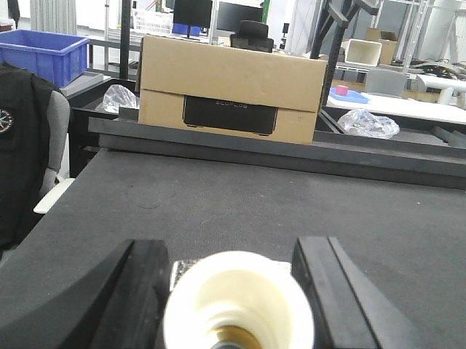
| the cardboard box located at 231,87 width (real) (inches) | 8.4 |
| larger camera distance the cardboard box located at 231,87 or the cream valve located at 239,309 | cardboard box |
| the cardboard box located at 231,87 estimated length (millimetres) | 461 |
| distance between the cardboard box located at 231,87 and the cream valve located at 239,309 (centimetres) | 82.9 |
